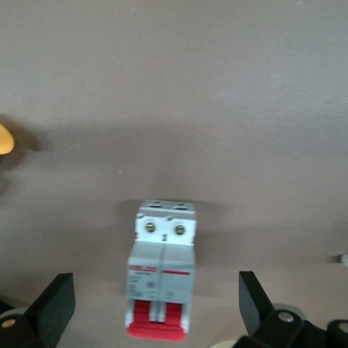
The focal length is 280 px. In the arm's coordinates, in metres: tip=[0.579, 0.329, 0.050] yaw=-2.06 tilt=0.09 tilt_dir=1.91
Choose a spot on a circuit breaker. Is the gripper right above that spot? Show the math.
Circuit breaker: pixel (160, 280)
Where the gripper would land: (156, 277)
Error right in the picture ≈ 0.004 m
Error up in the picture ≈ 0.005 m
Picture right, in the arm's axes = (cos(yaw), sin(yaw)) = (cos(-2.06), sin(-2.06)) = (-0.470, -0.883)
Picture up, in the arm's axes = (-sin(yaw), cos(yaw)) = (0.883, -0.470)
Move = error right * picture right + error up * picture up = 0.004 * (-0.470, -0.883) + 0.005 * (0.883, -0.470) = (0.003, -0.006) m
New position = tip + move = (0.579, 0.329) + (0.003, -0.006) = (0.582, 0.323) m
Distance to move = sqrt(0.003^2 + (-0.006)^2) = 0.007 m
Lined up (within 0.02 m)? 0.007 < 0.02, so yes
